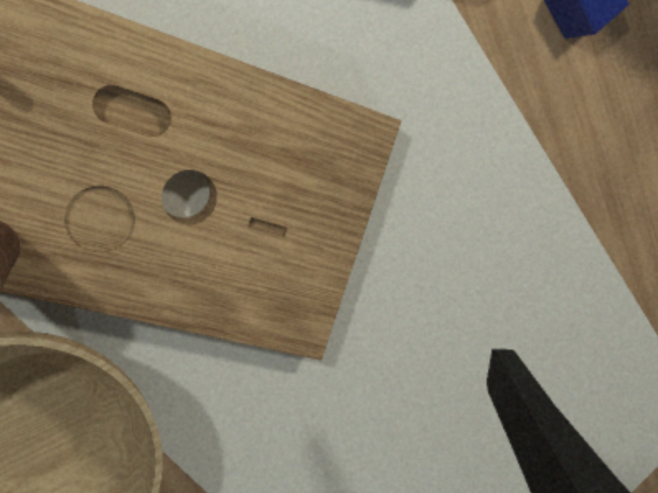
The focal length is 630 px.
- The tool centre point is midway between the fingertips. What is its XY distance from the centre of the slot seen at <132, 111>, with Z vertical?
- 50 mm.
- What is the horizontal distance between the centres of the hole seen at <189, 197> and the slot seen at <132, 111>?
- 48 mm.
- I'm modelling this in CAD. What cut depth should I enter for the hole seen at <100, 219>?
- 3 mm.
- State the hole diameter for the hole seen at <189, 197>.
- 27 mm.
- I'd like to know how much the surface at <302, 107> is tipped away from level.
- 0 deg.
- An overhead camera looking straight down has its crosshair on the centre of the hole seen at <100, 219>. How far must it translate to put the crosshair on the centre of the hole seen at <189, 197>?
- 42 mm.
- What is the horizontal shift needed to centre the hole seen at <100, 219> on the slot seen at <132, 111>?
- 52 mm.
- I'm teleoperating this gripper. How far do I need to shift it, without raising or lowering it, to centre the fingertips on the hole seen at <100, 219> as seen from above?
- 26 mm.
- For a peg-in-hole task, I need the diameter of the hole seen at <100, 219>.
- 32 mm.
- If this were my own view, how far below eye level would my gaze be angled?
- 66 deg.
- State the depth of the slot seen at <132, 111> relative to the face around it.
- 9 mm.
